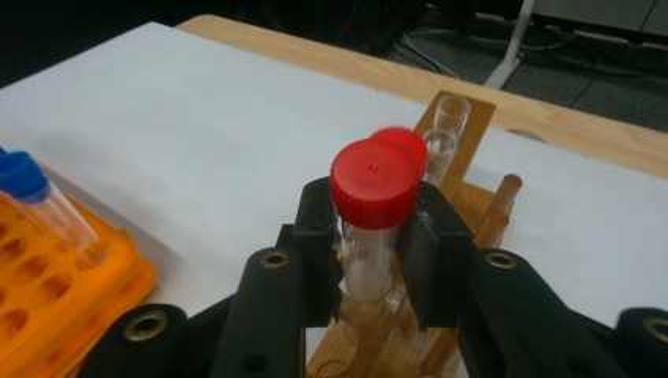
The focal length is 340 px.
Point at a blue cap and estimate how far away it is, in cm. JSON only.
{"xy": [24, 181], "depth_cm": 14.1}
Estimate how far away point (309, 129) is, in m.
0.329
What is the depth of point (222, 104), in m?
0.366
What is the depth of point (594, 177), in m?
0.272
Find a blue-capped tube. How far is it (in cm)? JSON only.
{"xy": [48, 208], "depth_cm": 15.6}
